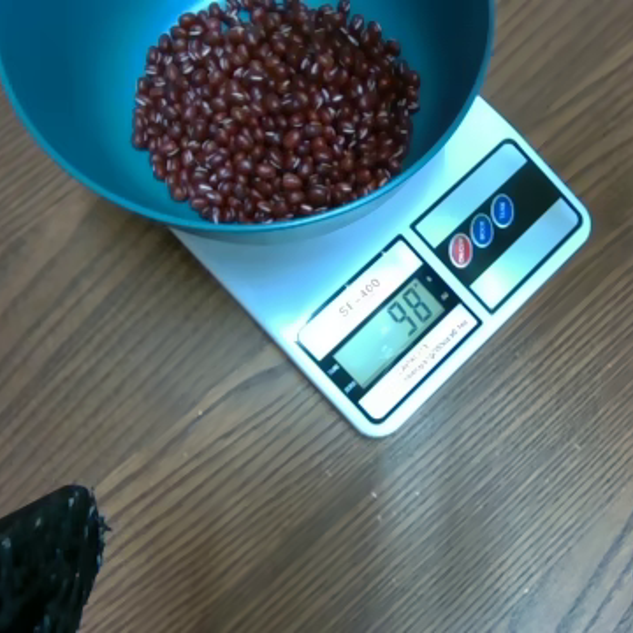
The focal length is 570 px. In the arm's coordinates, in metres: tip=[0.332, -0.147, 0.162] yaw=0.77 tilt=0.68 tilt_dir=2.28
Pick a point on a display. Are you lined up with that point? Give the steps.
Display: at (403, 319)
Where the gripper would land, going straight down: (357, 473)
Offset right in the picture ≈ 0.019 m
Offset up in the picture ≈ 0.068 m
Picture right, in the arm's axes = (cos(yaw), sin(yaw)) = (cos(0.77), sin(0.77)) = (0.718, 0.696)
Picture up, in the arm's axes = (-sin(yaw), cos(yaw)) = (-0.696, 0.718)
Move = offset right × picture right + offset up × picture up = 0.019 × (0.718, 0.696) + 0.068 × (-0.696, 0.718) = (-0.034, 0.062) m
Goal = tip + move = (0.332, -0.147) + (-0.034, 0.062) = (0.298, -0.085) m
Length of the move = √((-0.034)² + 0.062²) = 0.071 m
Lined up (within 0.02 m)? 0.071 ≥ 0.02, so no
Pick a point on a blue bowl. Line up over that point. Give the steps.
Blue bowl: at (71, 44)
Where the gripper would land, going straight down: (357, 473)
Offset right in the picture ≈ -0.113 m
Offset up in the picture ≈ 0.158 m
Picture right, in the arm's axes = (cos(yaw), sin(yaw)) = (cos(0.77), sin(0.77)) = (0.718, 0.696)
Picture up, in the arm's axes = (-sin(yaw), cos(yaw)) = (-0.696, 0.718)
Move = offset right × picture right + offset up × picture up = -0.113 × (0.718, 0.696) + 0.158 × (-0.696, 0.718) = (-0.191, 0.035) m
Goal = tip + move = (0.332, -0.147) + (-0.191, 0.035) = (0.141, -0.112) m
Length of the move = √((-0.191)² + 0.035²) = 0.194 m
Lined up before the move (within 0.02 m)? 0.194 ≥ 0.02, so no
